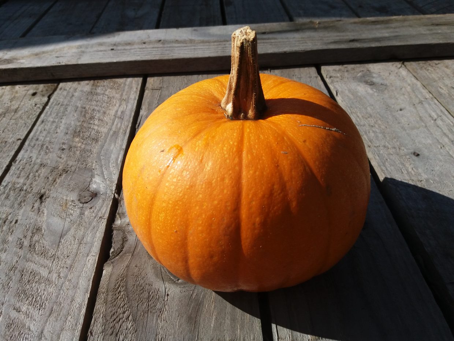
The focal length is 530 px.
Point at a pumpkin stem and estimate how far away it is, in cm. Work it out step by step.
Pixel: (244, 79)
Edge pixels: (244, 26), (244, 118)
Apparent span = 118 - 26 = 92 px
Physical span ≈ 7.9 cm
Distance from the camera = focal length · physical span / apparent span = 530 · 7.9 / 92 = 45.5 cm
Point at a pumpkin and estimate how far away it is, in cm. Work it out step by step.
Pixel: (248, 179)
Edge pixels: (124, 186), (368, 173)
Apparent span = √((368 - 124)² + (186 - 173)²) = 244 px
Physical span ≈ 20.1 cm
Distance from the camera = focal length · physical span / apparent span = 530 · 20.1 / 244 = 43.7 cm
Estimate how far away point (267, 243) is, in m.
0.420
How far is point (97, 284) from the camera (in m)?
0.500
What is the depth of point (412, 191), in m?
0.572
